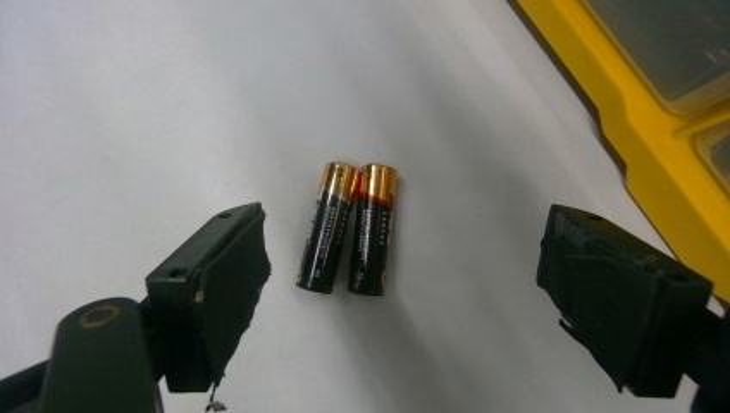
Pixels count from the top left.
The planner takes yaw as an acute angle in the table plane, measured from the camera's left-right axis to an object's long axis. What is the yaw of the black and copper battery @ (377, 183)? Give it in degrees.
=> 83
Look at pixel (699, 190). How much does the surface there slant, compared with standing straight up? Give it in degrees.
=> 78
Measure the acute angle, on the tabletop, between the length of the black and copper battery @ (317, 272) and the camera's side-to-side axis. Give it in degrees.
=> 77
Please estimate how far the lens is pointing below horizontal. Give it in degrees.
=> 81
